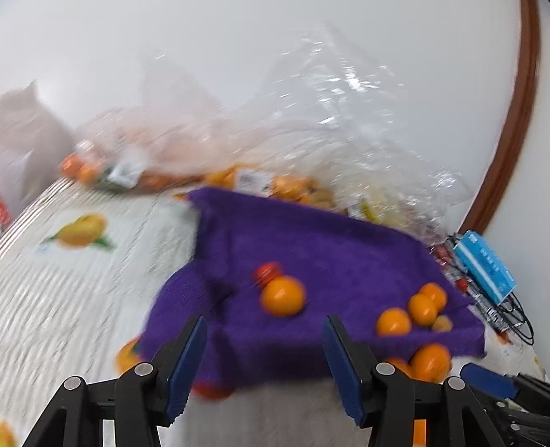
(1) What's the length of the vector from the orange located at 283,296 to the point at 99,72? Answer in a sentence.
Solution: The distance of the orange located at 283,296 from the point at 99,72 is about 51.3cm.
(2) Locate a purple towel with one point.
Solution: 310,248
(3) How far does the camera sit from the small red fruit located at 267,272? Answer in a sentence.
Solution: The small red fruit located at 267,272 is at a depth of 21.6cm.
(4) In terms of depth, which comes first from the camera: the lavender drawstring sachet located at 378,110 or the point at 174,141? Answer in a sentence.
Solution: The camera can't see the lavender drawstring sachet from here.
